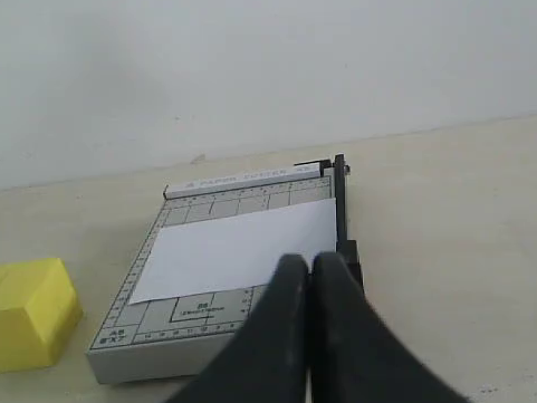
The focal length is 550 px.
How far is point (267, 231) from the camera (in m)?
0.475
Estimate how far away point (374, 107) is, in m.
0.687
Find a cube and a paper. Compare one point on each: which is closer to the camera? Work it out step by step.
Cube: at (18, 316), depth ≈ 40.6 cm
Paper: at (231, 252), depth ≈ 45.5 cm
Compare the depths: 40.6 < 45.5
Closer: cube
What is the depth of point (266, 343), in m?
0.081
